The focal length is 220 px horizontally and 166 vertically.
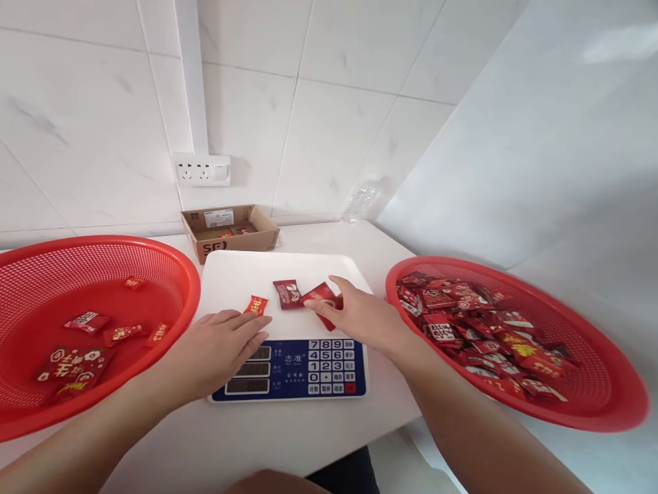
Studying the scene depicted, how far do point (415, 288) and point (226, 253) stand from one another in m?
0.424

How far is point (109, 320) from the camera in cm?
28.6

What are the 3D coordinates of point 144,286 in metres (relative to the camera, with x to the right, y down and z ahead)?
(-0.369, 0.106, 0.361)

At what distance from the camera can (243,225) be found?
2.032 feet

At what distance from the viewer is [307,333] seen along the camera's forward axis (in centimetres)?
33.0

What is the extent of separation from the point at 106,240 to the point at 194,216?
224 millimetres

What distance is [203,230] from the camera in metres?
0.564

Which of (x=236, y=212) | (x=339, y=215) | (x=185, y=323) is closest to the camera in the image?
(x=185, y=323)

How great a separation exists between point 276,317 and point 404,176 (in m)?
0.739

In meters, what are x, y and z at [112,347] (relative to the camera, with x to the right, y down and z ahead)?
(-0.330, 0.207, 0.262)

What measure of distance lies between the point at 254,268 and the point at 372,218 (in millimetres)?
650

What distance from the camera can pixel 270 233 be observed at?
0.515 meters

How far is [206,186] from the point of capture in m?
0.474

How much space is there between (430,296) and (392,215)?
0.492 meters

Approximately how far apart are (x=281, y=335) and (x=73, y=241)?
41.8 cm

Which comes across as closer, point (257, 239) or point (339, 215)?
point (257, 239)

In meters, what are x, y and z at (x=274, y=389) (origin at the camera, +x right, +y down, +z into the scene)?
(-0.075, 0.266, 0.293)

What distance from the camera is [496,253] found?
66.1cm

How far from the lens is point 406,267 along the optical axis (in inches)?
19.27

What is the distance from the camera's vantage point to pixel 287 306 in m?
0.339

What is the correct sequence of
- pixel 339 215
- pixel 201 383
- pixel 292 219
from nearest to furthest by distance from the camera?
pixel 201 383
pixel 292 219
pixel 339 215

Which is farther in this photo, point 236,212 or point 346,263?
point 236,212
